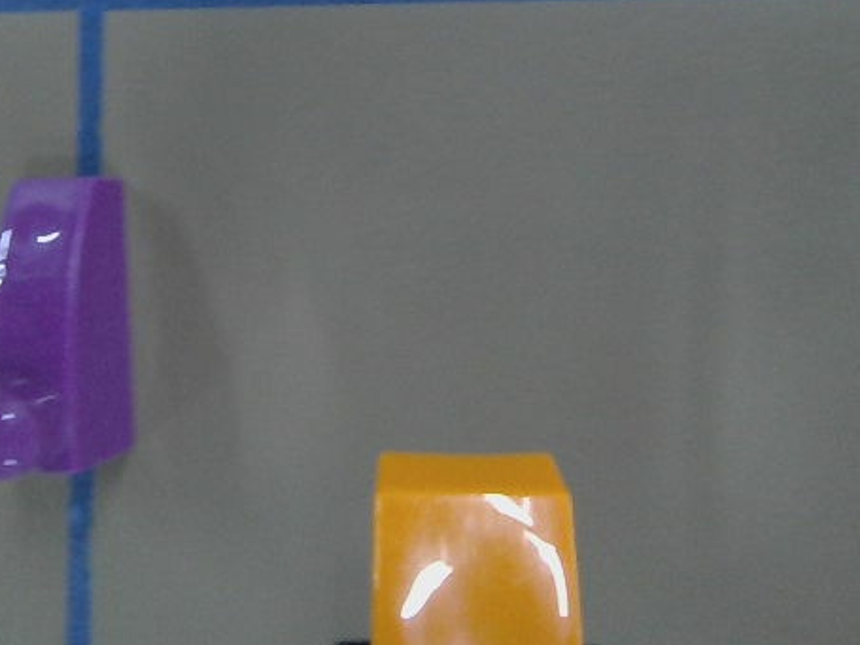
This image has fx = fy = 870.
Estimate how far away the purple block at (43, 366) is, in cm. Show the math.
True span ≈ 9.5 cm
Endpoints: (36, 180), (48, 471)
Apparent span = √((48 - 36)² + (471 - 180)²) = 291 px
Depth = focal length · true span / apparent span = 870 · 9.5 / 291 = 28.4 cm
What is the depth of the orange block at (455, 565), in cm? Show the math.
True span ≈ 3.1 cm
Endpoints: (375, 565), (575, 565)
Apparent span = 575 - 375 = 200 px
Depth = focal length · true span / apparent span = 870 · 3.1 / 200 = 13.5 cm
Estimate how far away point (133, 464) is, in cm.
31.0
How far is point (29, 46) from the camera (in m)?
0.318
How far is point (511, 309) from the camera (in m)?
0.282
